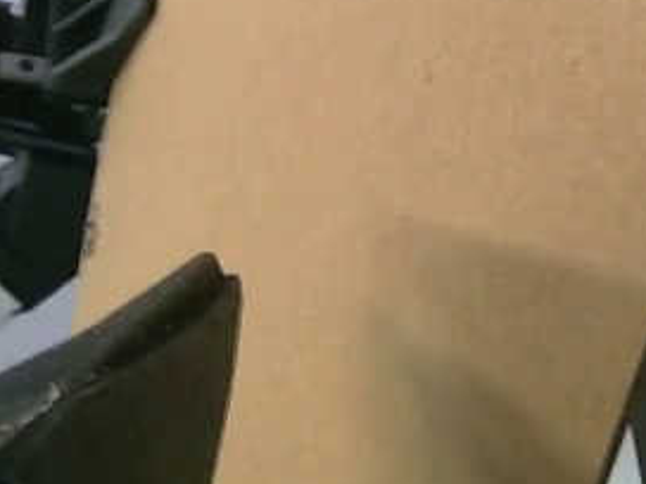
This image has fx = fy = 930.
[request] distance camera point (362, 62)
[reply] 0.183m
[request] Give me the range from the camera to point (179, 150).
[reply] 0.290m
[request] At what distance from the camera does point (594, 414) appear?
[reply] 0.121m
